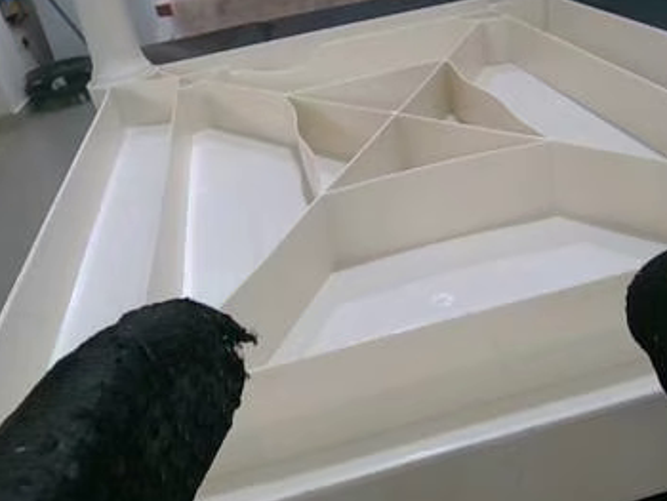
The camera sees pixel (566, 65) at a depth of 42.7 cm.
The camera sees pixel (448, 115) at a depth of 41.6 cm.
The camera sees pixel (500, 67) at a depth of 51.0 cm.
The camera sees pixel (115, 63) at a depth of 55.1 cm.
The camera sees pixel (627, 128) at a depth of 35.3 cm.
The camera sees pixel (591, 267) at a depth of 24.5 cm.
